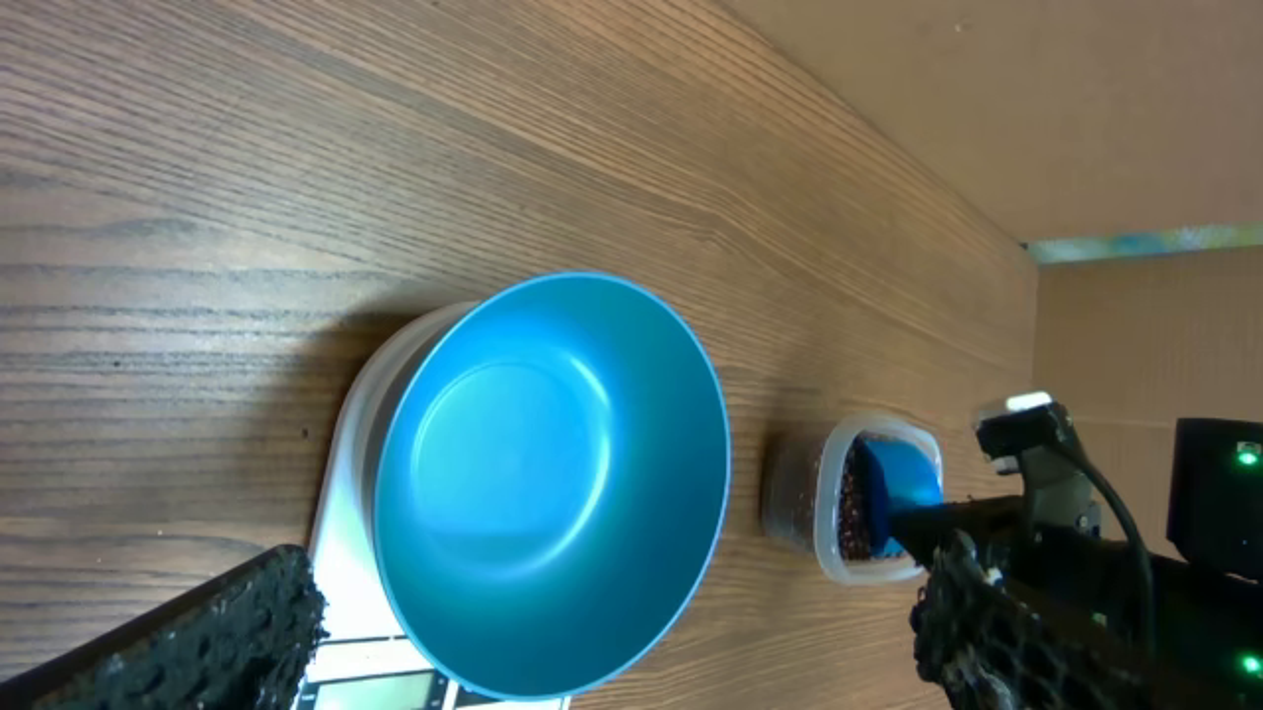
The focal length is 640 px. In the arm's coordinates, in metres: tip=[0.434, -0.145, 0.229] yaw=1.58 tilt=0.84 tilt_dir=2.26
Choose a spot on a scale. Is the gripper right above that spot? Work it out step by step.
Scale: at (370, 671)
Where the gripper would land: (268, 445)
Gap right in the image ≈ 0.038 m
Gap up in the image ≈ -0.100 m
Image right, in the arm's axes = (cos(yaw), sin(yaw)) = (cos(1.58), sin(1.58)) = (-0.009, 1.000)
Image up, in the arm's axes = (-sin(yaw), cos(yaw)) = (-1.000, -0.009)
Move = gap right × image right + gap up × image up = 0.038 × (-0.009, 1.000) + (-0.100) × (-1.000, -0.009) = (0.100, 0.039) m
Goal = tip + move = (0.434, -0.145) + (0.100, 0.039) = (0.534, -0.106) m
Distance to move = √(0.100² + 0.039²) = 0.107 m
Lined up (within 0.02 m)? 0.107 ≥ 0.02, so no
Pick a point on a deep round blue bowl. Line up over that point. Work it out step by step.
Deep round blue bowl: at (559, 462)
Where the gripper would land: (268, 445)
Gap right in the image ≈ 0.120 m
Gap up in the image ≈ -0.011 m
Image right, in the arm's axes = (cos(yaw), sin(yaw)) = (cos(1.58), sin(1.58)) = (-0.009, 1.000)
Image up, in the arm's axes = (-sin(yaw), cos(yaw)) = (-1.000, -0.009)
Move = gap right × image right + gap up × image up = 0.120 × (-0.009, 1.000) + (-0.011) × (-1.000, -0.009) = (0.010, 0.120) m
Goal = tip + move = (0.434, -0.145) + (0.010, 0.120) = (0.444, -0.025) m
Distance to move = √(0.010² + 0.120²) = 0.120 m
Lined up before the move (within 0.02 m)? 0.120 ≥ 0.02, so no
